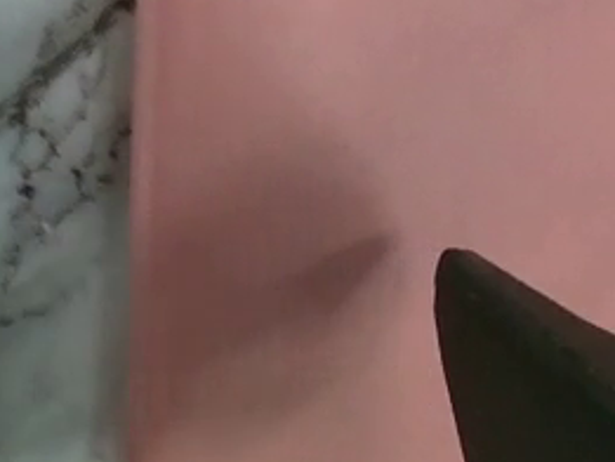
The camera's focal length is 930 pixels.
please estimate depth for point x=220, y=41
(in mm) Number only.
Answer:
146
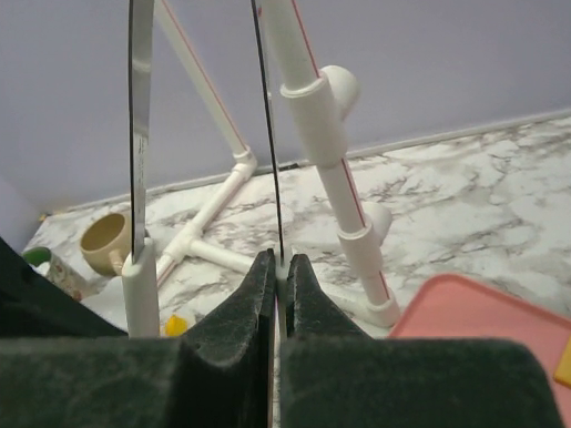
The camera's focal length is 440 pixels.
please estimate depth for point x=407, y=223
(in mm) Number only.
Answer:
597
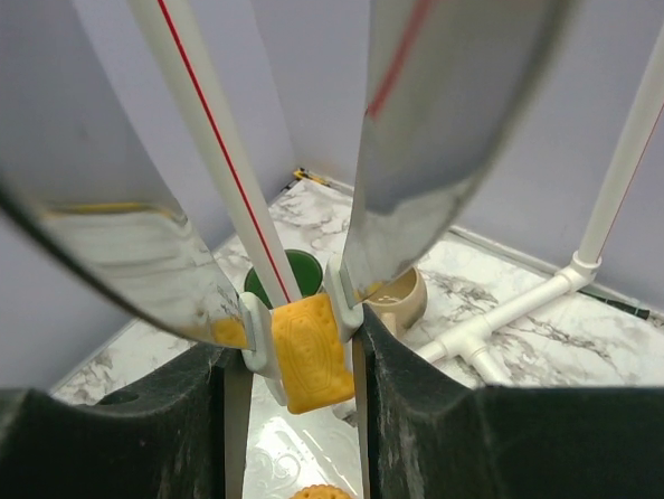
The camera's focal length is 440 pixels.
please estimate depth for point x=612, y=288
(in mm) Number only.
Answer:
586
